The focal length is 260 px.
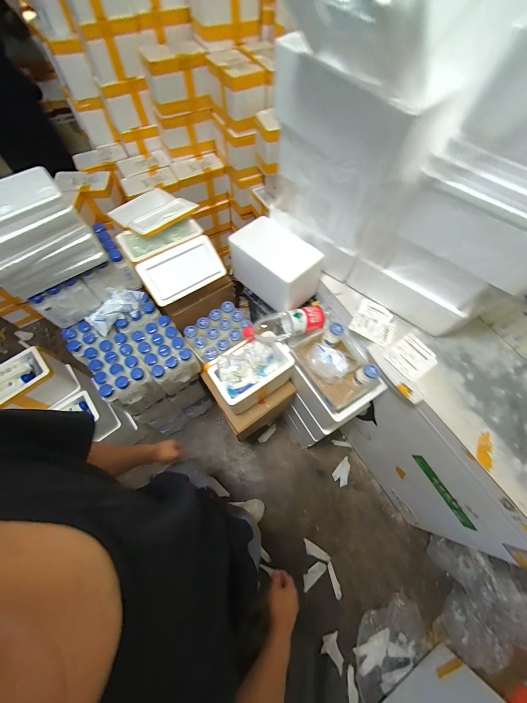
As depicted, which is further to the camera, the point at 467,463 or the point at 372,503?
the point at 372,503

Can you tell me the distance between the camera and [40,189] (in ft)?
1.951

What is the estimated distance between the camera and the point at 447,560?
1.130 metres

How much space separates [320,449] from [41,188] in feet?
4.833

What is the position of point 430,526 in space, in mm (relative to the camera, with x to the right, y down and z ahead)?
(713, 747, 1091)

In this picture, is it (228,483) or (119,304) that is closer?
(119,304)

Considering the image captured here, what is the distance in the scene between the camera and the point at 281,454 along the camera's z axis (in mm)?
1377

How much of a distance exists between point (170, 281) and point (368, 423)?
1040 millimetres

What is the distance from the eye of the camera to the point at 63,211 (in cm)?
61.3

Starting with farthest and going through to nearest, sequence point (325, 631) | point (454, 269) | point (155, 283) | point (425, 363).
point (325, 631)
point (155, 283)
point (425, 363)
point (454, 269)

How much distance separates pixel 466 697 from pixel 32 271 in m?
1.789

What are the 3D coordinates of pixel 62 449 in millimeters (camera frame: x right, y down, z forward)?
(-240, 117, 305)

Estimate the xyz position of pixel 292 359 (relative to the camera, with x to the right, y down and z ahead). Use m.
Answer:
(0.092, 0.027, 0.827)

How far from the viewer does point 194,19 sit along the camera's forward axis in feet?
3.391

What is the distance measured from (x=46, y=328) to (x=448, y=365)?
2.079m

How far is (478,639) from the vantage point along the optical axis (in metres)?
0.980

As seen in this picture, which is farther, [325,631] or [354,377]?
[325,631]

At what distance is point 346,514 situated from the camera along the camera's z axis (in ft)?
4.163

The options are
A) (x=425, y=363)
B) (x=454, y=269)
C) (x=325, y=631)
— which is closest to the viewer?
(x=454, y=269)

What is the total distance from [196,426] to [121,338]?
28.38 inches

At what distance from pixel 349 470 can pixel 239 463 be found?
0.581m

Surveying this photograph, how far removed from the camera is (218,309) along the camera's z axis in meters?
0.986

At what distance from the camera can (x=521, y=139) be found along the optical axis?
431mm
